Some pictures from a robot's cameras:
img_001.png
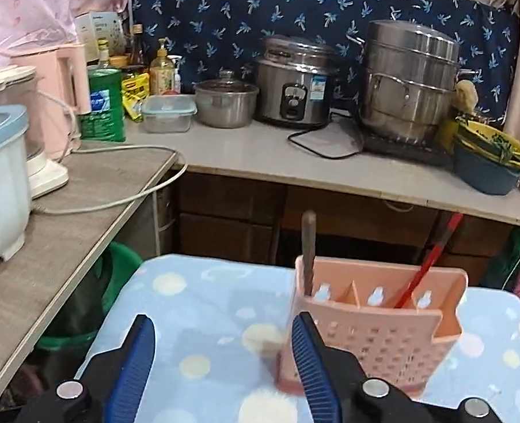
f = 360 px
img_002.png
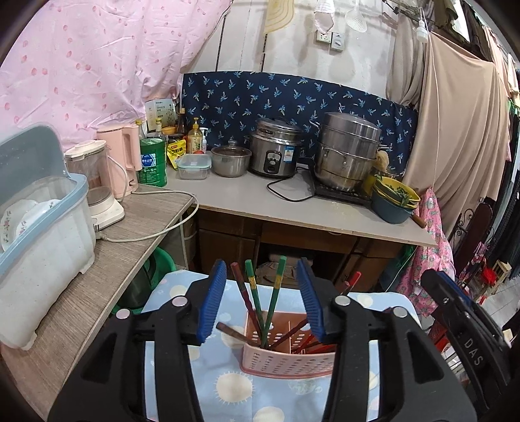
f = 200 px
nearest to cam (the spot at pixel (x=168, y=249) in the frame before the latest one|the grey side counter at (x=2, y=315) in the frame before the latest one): the grey side counter at (x=2, y=315) in the frame before the latest one
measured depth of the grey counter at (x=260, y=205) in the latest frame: 0.716 metres
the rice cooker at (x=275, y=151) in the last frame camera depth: 0.859 metres
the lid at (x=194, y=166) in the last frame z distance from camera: 0.777 metres
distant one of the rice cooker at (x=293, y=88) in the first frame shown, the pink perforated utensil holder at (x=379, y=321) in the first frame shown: the rice cooker
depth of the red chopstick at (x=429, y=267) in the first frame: 0.326 metres
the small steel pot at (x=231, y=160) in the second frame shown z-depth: 0.855 metres
